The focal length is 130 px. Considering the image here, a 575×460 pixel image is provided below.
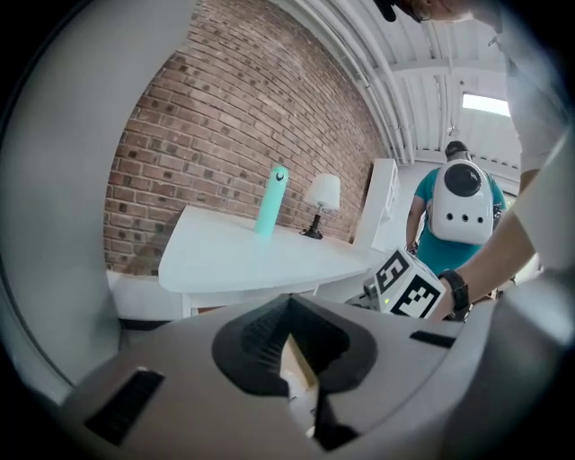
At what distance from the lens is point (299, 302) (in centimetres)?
9.1

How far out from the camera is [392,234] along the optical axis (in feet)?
7.468

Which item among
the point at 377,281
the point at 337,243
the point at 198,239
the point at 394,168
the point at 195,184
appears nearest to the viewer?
the point at 377,281

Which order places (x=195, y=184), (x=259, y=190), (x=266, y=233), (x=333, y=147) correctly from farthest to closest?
(x=333, y=147)
(x=259, y=190)
(x=195, y=184)
(x=266, y=233)

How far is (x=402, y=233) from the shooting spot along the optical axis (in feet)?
7.044

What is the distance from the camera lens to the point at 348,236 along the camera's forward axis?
1644 mm

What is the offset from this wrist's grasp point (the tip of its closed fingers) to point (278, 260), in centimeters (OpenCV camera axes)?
(-2.5, 0.5, 13.6)

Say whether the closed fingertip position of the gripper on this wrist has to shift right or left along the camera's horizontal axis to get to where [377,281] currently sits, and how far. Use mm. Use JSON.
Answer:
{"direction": "right", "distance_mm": 136}

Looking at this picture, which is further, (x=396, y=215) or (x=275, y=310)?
(x=396, y=215)

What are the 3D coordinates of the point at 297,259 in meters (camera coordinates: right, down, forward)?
(0.021, 0.065, 0.289)

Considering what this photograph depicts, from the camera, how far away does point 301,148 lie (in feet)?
2.784

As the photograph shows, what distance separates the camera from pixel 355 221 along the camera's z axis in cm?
167.9

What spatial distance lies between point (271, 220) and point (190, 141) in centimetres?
53.1

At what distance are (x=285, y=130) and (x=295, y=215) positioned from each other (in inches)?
22.45

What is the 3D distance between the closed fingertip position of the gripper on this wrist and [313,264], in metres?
0.182

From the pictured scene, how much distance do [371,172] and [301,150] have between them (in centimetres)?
140.4

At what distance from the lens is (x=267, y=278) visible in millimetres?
168

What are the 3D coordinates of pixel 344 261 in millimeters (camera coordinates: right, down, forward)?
(176, 103, 401)

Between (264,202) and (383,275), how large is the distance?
0.359 m

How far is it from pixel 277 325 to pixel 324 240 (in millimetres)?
779

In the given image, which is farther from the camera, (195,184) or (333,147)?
(333,147)

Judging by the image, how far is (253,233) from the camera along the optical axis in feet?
1.370

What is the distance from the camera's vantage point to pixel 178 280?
0.336 ft

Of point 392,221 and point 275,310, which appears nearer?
point 275,310

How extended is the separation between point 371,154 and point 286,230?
177.1cm

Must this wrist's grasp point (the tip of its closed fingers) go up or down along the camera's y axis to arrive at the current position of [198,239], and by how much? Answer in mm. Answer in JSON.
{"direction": "up", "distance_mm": 35}

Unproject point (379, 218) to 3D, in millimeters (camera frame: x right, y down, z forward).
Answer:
(1128, -130, 1491)
